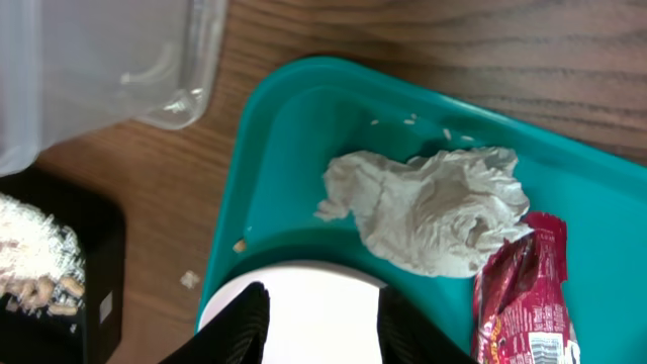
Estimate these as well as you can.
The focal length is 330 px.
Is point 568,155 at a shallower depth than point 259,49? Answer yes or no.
Yes.

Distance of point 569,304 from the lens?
0.188 meters.

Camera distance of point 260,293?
0.085 meters.

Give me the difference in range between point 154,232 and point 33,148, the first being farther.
0.141 meters.

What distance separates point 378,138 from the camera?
0.180 meters.

